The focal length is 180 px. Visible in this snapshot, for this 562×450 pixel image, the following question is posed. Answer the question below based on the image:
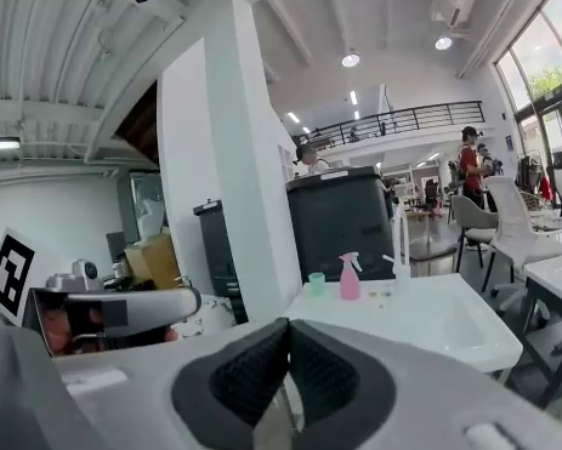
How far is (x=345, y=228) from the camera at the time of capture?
90.1 cm

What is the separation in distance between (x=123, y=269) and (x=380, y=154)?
6695 millimetres

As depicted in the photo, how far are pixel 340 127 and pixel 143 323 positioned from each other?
696.3 centimetres

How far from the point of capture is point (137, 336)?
4.43 inches

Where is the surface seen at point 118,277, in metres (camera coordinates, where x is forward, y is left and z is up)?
(1.419, 1.599, -0.500)

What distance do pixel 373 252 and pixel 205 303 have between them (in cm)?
88.4

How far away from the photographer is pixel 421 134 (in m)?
4.52

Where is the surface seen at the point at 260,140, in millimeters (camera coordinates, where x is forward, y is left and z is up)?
(727, 87, 356)

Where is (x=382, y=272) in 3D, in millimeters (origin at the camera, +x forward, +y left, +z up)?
(881, -543, -251)

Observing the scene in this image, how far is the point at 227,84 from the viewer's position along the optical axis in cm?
68.8

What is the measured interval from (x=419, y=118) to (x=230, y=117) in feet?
21.55

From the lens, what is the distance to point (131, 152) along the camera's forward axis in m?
2.36

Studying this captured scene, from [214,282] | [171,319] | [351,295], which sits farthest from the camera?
[214,282]

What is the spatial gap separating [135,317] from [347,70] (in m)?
6.98

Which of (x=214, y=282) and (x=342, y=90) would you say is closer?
(x=214, y=282)

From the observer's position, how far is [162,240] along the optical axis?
53.51 inches

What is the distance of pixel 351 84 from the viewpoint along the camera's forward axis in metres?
4.86

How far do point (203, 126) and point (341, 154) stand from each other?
5.04 metres

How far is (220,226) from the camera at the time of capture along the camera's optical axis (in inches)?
47.55

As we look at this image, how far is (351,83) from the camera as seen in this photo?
15.825 feet

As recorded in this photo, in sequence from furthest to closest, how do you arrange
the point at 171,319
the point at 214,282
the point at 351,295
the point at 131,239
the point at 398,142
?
the point at 398,142 → the point at 131,239 → the point at 214,282 → the point at 351,295 → the point at 171,319

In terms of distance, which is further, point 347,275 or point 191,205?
point 191,205

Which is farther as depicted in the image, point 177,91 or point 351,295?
point 177,91
